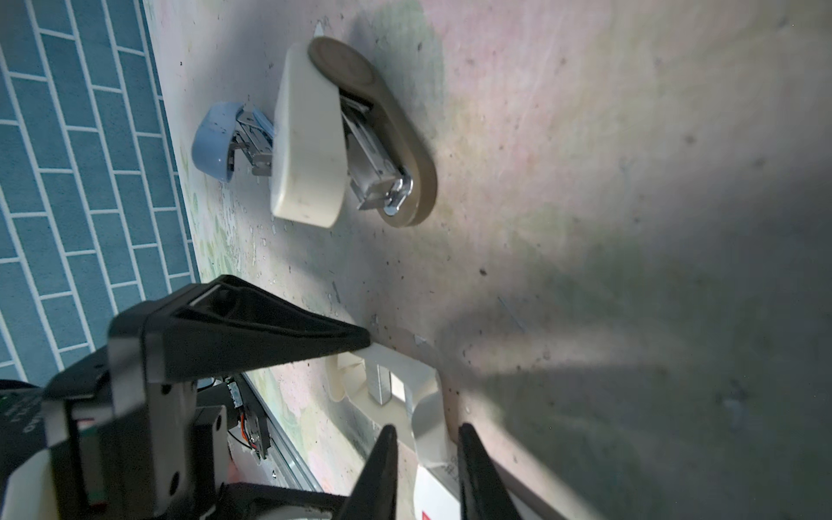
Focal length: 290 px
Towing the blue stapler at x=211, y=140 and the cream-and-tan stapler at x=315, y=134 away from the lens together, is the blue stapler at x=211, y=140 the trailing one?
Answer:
no
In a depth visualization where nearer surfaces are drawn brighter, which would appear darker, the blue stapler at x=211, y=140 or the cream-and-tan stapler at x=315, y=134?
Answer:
the blue stapler
